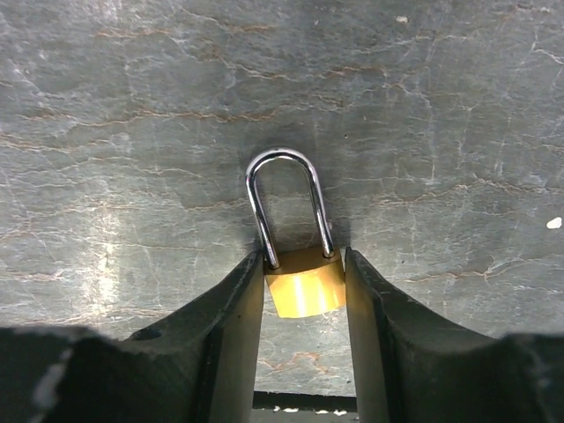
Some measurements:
I need to know which is nearer the camera, the spot at pixel (419, 354) or the spot at pixel (269, 99). Use a full sentence.
In the comparison between the spot at pixel (419, 354) and the spot at pixel (269, 99), the closer to the camera is the spot at pixel (419, 354).
Compared with the spot at pixel (289, 366), is the spot at pixel (538, 164) farther from the camera?
No
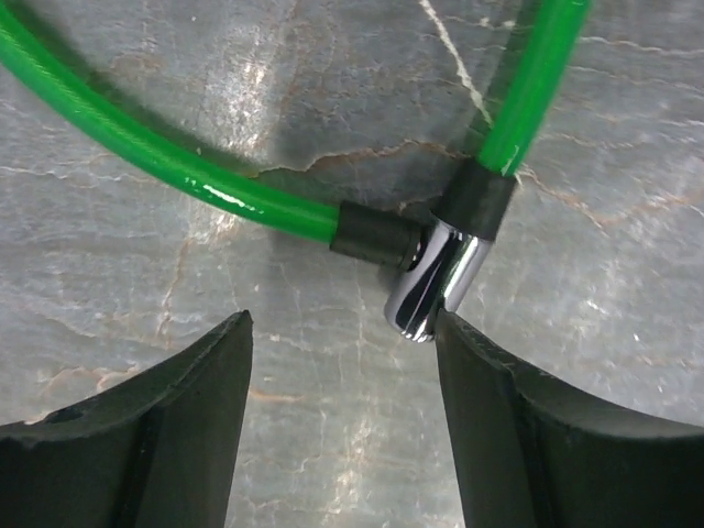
I need to know which is nearer the camera, the spot at pixel (43, 86) or the spot at pixel (17, 387). Use a full sentence.
In the comparison between the spot at pixel (43, 86) and the spot at pixel (17, 387), the closer to the camera is the spot at pixel (43, 86).
Compared with the spot at pixel (226, 303), is the spot at pixel (514, 79) farther from the camera?
No
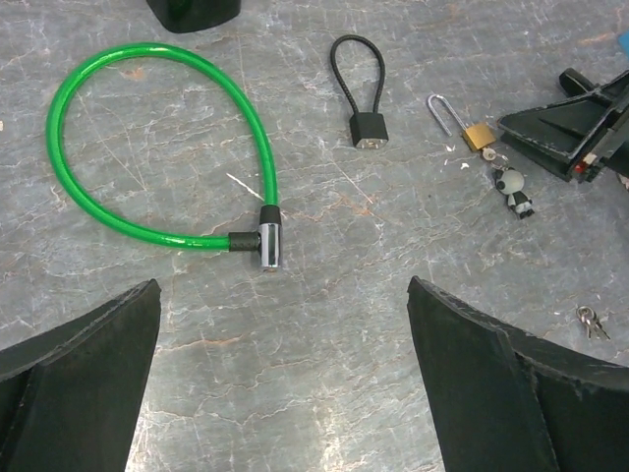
Compared with the spot at pixel (166, 170), is the spot at pixel (327, 46) farther from the camera?
Yes
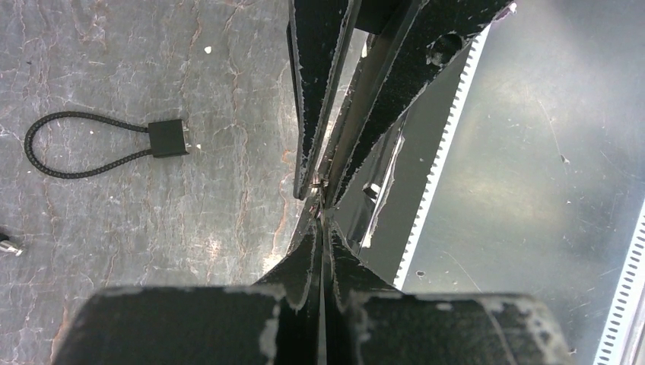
Compared with the spot at pixel (188, 217), is the spot at pixel (309, 235) farther from the camera?
No
